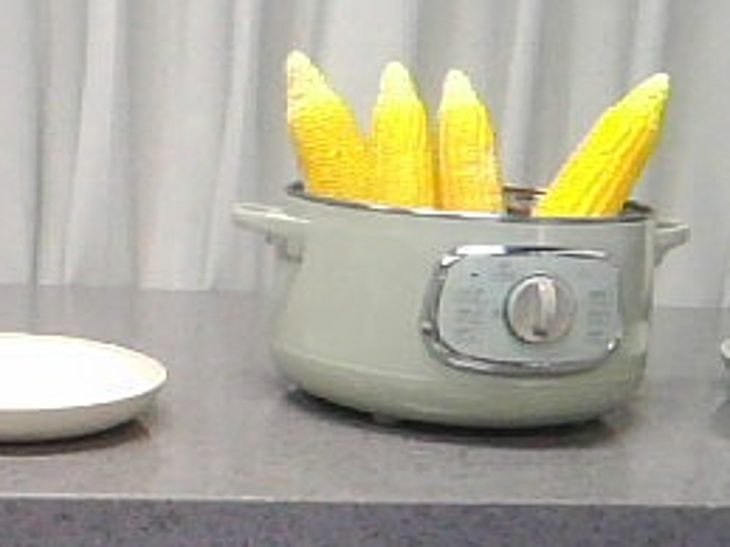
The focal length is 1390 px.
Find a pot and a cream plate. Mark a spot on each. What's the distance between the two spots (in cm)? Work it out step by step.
Pot: at (415, 314), depth ~ 80.4 cm
Cream plate: at (57, 401), depth ~ 81.7 cm
Gap in the image plane ~ 21.4 cm
Depth gap = 81.7 - 80.4 = 1.3 cm
Straight-line distance = sqrt(gap in the image plane**2 + depth gap**2) = sqrt(21.4**2 + 1.3**2) = 21.4 cm
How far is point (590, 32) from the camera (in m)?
1.307
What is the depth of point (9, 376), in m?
0.912
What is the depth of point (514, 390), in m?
0.808
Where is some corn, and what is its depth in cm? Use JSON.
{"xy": [596, 176], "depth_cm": 89.5}
